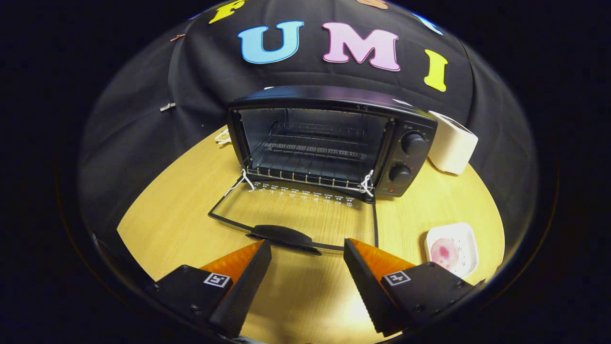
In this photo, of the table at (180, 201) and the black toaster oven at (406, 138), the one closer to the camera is the black toaster oven.
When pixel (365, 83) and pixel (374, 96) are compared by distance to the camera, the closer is pixel (374, 96).
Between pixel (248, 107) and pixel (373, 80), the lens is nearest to pixel (248, 107).
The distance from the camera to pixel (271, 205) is 0.28 metres.
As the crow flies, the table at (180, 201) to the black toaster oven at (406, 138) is 0.47 metres.
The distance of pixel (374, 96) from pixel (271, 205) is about 0.30 metres.
